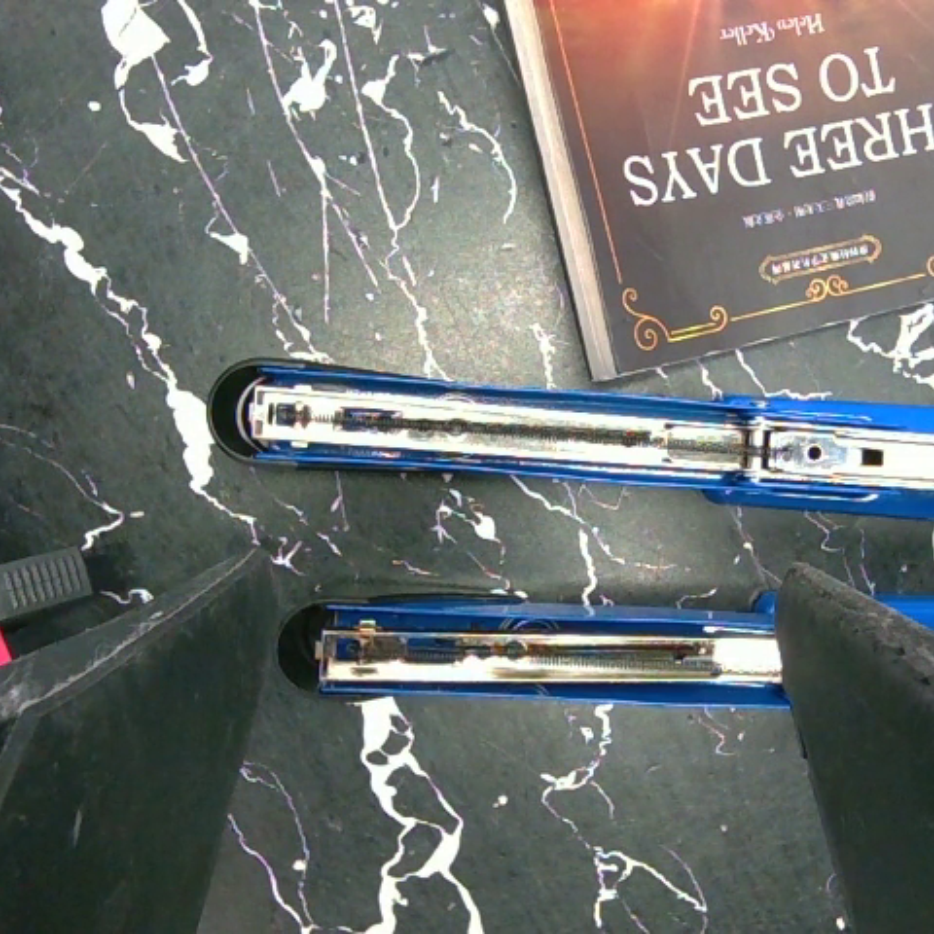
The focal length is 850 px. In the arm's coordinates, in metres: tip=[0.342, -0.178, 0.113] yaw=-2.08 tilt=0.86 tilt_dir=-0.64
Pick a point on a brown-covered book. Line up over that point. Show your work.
Brown-covered book: at (775, 137)
Going straight down, the gripper lands at: (472, 526)
Offset right in the picture ≈ 0.084 m
Offset up in the picture ≈ 0.112 m
Picture right, in the arm's axes = (cos(yaw), sin(yaw)) = (cos(-2.08), sin(-2.08)) = (-0.487, -0.873)
Picture up, in the arm's axes = (-sin(yaw), cos(yaw)) = (0.873, -0.487)
Move = offset right × picture right + offset up × picture up = 0.084 × (-0.487, -0.873) + 0.112 × (0.873, -0.487) = (0.057, -0.128) m
Goal = tip + move = (0.342, -0.178) + (0.057, -0.128) = (0.399, -0.306) m
Length of the move = √(0.057² + (-0.128)²) = 0.140 m
Lined up before the move (within 0.02 m)? 0.140 ≥ 0.02, so no
